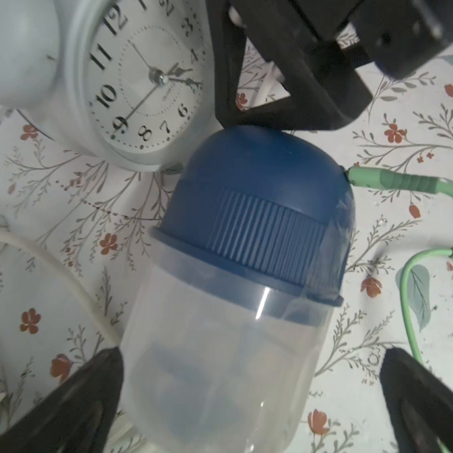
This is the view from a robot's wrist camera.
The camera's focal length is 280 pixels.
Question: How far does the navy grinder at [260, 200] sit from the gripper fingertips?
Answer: Estimated at 52mm.

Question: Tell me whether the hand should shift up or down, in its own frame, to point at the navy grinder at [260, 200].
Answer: Move up.

